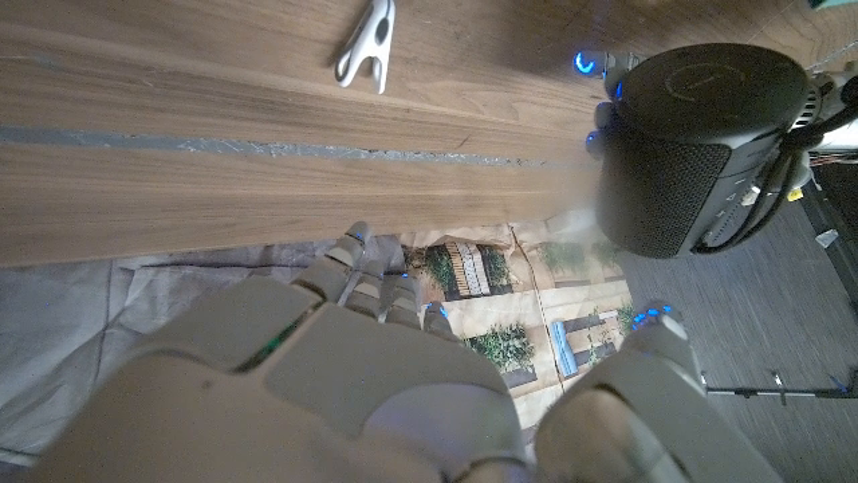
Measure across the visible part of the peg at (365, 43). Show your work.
Physical size ≈ 2.7 cm
Endpoints: (349, 41), (390, 47)
Apparent size = sqrt((390 - 349)^2 + (47 - 41)^2) = 41 px
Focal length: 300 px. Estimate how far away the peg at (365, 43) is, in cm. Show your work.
Distance = focal length * physical size / apparent size = 300 * 2.7 / 41 = 19.8 cm
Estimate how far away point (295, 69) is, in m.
0.212
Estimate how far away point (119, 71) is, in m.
0.181
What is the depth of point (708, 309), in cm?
164.5
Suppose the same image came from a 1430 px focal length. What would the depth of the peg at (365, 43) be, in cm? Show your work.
Distance = focal length * physical size / apparent size = 1430 * 2.7 / 41 = 94.2 cm
